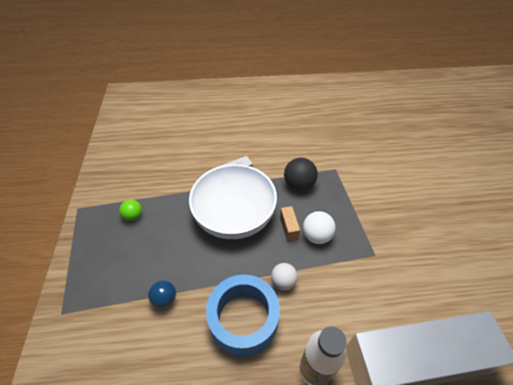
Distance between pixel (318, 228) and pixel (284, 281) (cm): 10.7
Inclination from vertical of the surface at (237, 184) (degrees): 45
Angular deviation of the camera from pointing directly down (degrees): 38
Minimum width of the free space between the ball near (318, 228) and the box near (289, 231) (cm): 0.7
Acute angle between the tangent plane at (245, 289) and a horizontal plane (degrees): 90
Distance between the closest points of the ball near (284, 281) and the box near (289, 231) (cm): 5.5
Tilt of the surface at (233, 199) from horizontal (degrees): 3
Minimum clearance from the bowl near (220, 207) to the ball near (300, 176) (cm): 3.9
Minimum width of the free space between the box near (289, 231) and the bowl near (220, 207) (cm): 1.2
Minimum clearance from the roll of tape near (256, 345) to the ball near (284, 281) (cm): 1.5
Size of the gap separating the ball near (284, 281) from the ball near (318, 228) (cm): 6.1
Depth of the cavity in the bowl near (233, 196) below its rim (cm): 5.2
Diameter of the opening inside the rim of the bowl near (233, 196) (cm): 15.0
